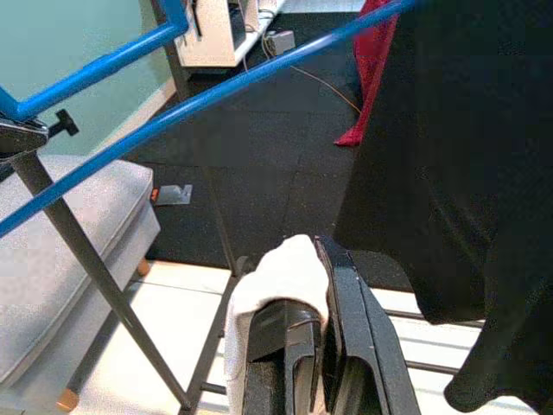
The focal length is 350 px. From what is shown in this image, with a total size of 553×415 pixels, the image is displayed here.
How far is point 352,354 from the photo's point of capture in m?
0.065

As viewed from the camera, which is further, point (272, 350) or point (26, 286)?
point (26, 286)

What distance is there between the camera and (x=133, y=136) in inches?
6.99

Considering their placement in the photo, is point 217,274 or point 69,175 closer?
point 69,175

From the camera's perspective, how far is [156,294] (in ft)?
2.939

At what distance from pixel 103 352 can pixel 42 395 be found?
23.2 cm

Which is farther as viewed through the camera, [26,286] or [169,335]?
[169,335]

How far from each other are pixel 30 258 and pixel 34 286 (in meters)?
0.059

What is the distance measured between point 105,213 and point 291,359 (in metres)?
0.673

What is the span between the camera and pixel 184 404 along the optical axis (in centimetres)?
57.9

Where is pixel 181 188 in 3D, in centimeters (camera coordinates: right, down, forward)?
(-31.5, -5.1, 115.4)

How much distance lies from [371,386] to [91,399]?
2.825ft

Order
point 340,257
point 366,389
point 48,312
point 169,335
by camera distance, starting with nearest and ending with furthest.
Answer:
point 366,389, point 340,257, point 48,312, point 169,335

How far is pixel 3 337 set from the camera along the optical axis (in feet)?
1.550

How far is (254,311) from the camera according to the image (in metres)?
0.079

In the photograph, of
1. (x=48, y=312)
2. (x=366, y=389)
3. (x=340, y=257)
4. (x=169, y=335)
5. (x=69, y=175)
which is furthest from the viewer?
(x=169, y=335)

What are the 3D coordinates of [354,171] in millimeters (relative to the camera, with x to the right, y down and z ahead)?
(81, -33, 361)

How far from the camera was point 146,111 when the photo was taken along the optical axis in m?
1.453

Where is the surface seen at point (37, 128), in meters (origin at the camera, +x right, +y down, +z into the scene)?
(-0.100, -0.031, 0.144)

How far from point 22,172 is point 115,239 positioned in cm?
44.8

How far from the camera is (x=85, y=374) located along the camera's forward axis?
76.3 centimetres

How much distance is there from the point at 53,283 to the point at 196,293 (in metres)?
0.393

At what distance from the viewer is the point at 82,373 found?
76.3 cm
